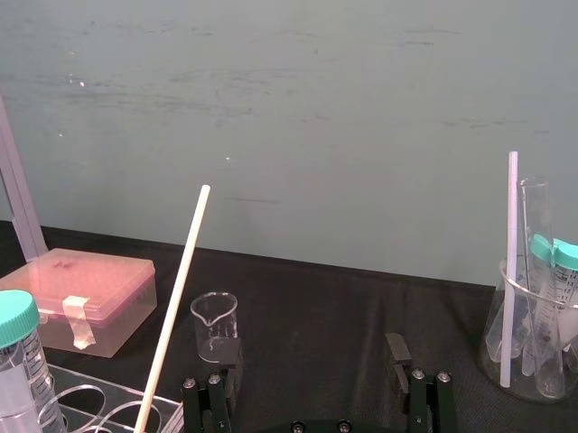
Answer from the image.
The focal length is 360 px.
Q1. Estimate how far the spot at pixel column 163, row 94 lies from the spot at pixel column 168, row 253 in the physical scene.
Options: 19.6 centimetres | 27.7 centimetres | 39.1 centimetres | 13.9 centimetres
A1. 39.1 centimetres

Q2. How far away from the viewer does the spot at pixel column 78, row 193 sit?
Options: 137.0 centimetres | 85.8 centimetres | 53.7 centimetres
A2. 85.8 centimetres

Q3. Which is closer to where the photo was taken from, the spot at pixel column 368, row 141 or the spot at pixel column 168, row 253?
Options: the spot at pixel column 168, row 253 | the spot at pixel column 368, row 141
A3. the spot at pixel column 168, row 253

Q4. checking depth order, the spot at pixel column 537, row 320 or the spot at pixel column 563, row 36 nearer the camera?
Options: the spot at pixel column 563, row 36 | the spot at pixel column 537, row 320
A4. the spot at pixel column 537, row 320

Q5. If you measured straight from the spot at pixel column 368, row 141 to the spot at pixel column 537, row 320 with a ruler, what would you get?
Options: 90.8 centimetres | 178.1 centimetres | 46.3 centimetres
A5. 46.3 centimetres

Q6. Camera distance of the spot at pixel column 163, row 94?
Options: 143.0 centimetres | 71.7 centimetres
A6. 71.7 centimetres

